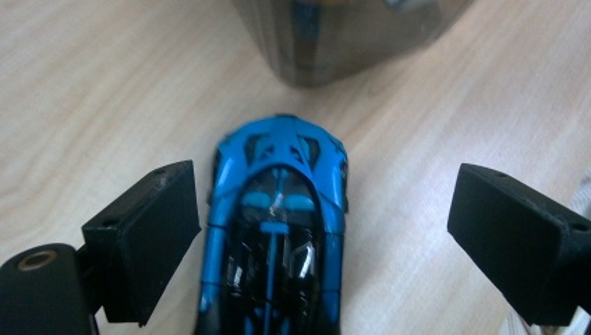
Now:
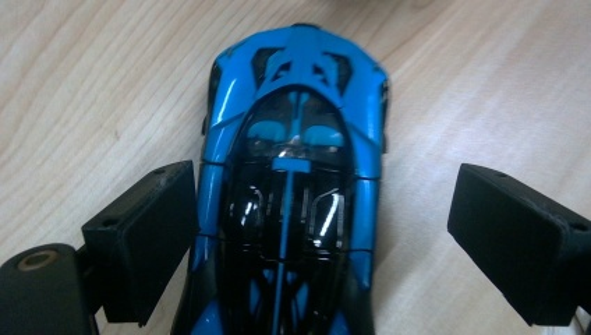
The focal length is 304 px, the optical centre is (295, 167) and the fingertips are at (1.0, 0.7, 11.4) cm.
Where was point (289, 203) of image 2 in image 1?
[272, 256]
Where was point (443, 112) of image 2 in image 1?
[396, 175]
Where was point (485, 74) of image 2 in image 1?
[428, 144]
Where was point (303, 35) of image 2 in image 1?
[283, 124]
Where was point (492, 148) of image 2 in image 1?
[436, 202]
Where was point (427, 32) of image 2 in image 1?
[380, 113]
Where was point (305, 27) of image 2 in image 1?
[285, 117]
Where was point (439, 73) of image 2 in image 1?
[391, 144]
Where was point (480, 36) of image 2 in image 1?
[422, 114]
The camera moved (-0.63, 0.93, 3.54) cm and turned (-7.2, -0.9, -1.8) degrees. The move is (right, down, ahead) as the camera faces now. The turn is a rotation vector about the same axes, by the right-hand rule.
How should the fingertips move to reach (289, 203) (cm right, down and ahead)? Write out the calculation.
Match in image 1: (272, 256)
Lens distortion: small
Without the rotation = (272, 256) rotated by (7.2, 0.9, 1.8) degrees = (275, 215)
Shift in x = 275 - 289 = -14 px
Pixels from centre = 275 - 295 = -20 px
Depth = (focal length * move right - pixels from centre * move ahead) / shift = (304 * (-0.63) - (-20) * 3.54) / (-14) = (-191.52 - (-70.8)) / (-14) = -120.72 / (-14) = 8.6 cm
Right of the camera = (x - centre x) * depth / focal length = (289 - 295) * 8.6 / 304 = -0.2 cm
Down from the camera = (y - centre y) * depth / focal length = (203 - 167) * 8.6 / 304 = 1.0 cm
Offset = (right, down, depth) - fingertips = (-0.2, 1.0, 8.6) - (1.0, 0.7, 11.4) = (-1.2, 0.3, -2.8) cm
Between the fingers? maybe
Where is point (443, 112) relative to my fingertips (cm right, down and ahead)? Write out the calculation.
Match in image 1: (396, 175)
Lens distortion: small
Without the rotation = (396, 175) rotated by (7.2, 0.9, 1.8) degrees = (402, 140)
Shift in x = 402 - 443 = -41 px
Pixels from centre = 402 - 295 = 107 px
Depth = (focal length * move right - pixels from centre * move ahead) / shift = (304 * (-0.63) - 107 * 3.54) / (-41) = (-191.52 - 378.78) / (-41) = -570.3 / (-41) = 13.9 cm
Right of the camera = (x - centre x) * depth / focal length = (443 - 295) * 13.9 / 304 = 6.8 cm
Down from the camera = (y - centre y) * depth / focal length = (112 - 167) * 13.9 / 304 = -2.5 cm
Offset = (right, down, depth) - fingertips = (6.8, -2.5, 13.9) - (1.0, 0.7, 11.4) = (5.8, -3.2, 2.5) cm
Between the fingers? no
